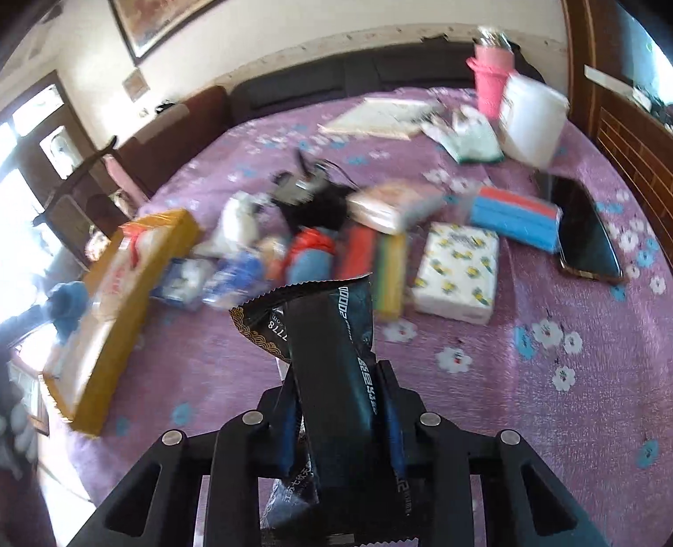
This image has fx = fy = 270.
Operator: Need the camera-distance difference: point (219, 160) minus point (540, 292). (in centimetres)
Robot: 38.4
Operator: How much distance lies between point (188, 309) and point (236, 178), point to point (centimetres)?
Robot: 25.5
Operator: How far do you reckon point (198, 337) is from point (540, 292) (centimetres)?
Robot: 29.8
Operator: For this image, determine the depth of point (325, 105). (in centimetres)
Robot: 60.4
Operator: Find the depth of point (188, 309). (in centimetres)
Robot: 24.5
Operator: distance from camera to point (197, 141) (centimetres)?
Robot: 142.5
